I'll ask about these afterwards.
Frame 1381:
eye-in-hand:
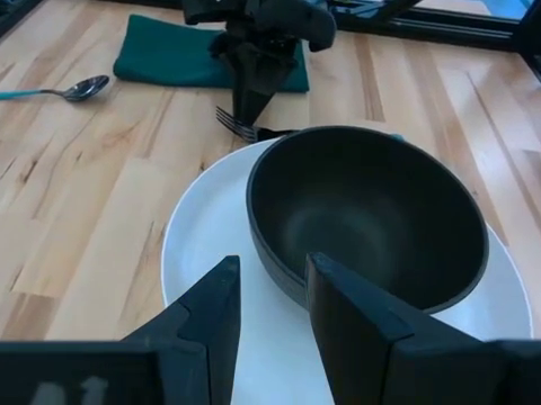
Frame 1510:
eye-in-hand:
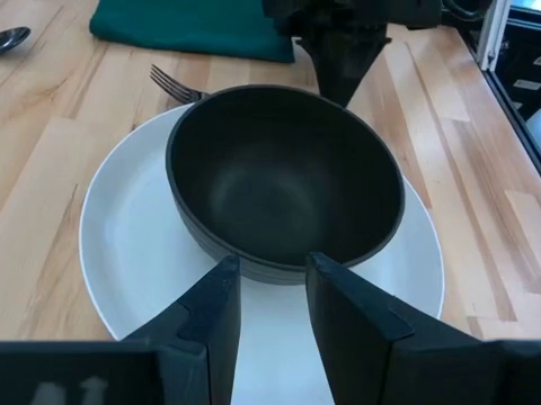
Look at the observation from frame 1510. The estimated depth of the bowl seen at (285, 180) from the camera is 0.30 metres.
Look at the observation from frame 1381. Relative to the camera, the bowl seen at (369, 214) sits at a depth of 0.30 metres.
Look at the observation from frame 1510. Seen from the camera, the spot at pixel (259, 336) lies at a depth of 0.24 metres.
